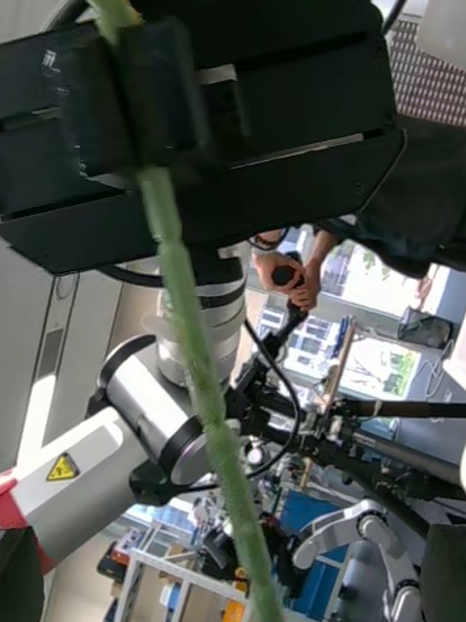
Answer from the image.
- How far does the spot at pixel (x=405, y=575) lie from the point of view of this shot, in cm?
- 249.2 centimeters
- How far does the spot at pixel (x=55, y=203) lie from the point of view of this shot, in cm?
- 14.2 centimeters
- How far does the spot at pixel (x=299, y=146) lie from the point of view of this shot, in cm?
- 13.8 centimeters
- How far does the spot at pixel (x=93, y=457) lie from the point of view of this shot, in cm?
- 45.1 centimeters
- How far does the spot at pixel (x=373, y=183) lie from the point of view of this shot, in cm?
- 13.9 centimeters
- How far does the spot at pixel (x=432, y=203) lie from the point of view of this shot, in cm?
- 114.6 centimeters
